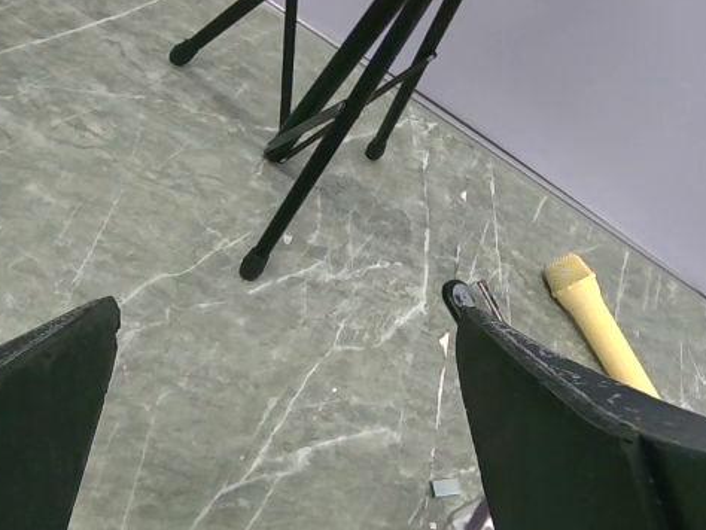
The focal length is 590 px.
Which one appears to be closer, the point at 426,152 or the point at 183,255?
the point at 183,255

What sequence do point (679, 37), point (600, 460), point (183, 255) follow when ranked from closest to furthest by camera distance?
point (600, 460)
point (183, 255)
point (679, 37)

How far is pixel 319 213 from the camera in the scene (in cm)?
54.0

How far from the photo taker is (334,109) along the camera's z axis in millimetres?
401

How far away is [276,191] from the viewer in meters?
0.523

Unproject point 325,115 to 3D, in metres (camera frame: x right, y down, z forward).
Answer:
(-0.020, -0.107, 0.414)

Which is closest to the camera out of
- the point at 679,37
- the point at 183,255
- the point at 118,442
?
the point at 118,442

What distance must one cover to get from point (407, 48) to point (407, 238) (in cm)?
24.6

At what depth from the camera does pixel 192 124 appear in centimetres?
50.6

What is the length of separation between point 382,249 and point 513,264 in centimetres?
18.0

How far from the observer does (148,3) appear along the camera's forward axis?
542mm

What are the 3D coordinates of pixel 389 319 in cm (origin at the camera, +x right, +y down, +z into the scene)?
(3.2, 4.8, 52.9)

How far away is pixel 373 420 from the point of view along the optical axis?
471mm

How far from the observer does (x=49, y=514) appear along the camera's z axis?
109 millimetres

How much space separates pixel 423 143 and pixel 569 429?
61.3 centimetres

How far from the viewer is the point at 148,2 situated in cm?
54.3

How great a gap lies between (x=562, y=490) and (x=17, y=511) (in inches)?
3.52

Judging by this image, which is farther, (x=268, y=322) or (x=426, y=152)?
(x=426, y=152)

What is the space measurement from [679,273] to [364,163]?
20.77 inches

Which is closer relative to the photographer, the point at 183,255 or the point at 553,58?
the point at 183,255

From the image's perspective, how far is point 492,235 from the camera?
66.5cm

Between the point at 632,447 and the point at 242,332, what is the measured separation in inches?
15.38

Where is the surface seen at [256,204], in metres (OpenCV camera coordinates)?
(-0.084, -0.053, 0.505)
